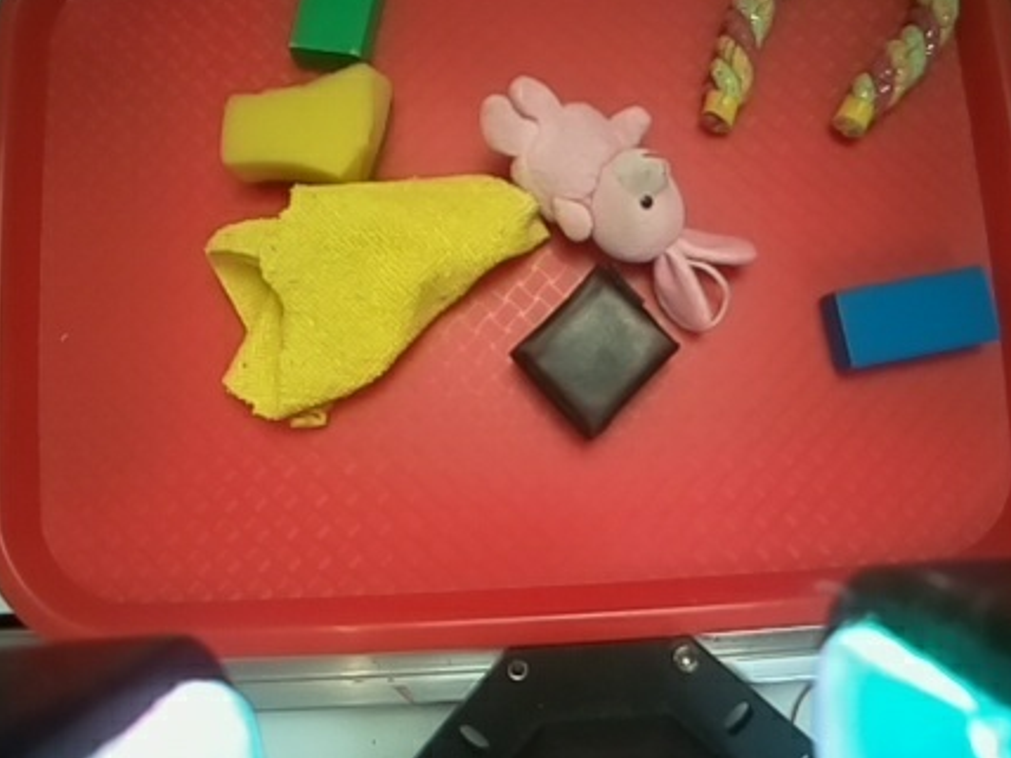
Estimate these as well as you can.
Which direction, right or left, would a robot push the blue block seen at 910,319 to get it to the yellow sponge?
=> left
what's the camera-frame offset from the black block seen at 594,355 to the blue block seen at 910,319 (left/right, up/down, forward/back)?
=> right by 118 millimeters, up by 15 millimeters and forward by 18 millimeters
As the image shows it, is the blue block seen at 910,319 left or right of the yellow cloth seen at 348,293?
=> right
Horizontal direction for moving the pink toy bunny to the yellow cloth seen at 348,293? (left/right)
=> left
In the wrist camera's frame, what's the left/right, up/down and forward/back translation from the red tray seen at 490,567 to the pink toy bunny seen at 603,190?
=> right by 39 millimeters, up by 131 millimeters and back by 19 millimeters
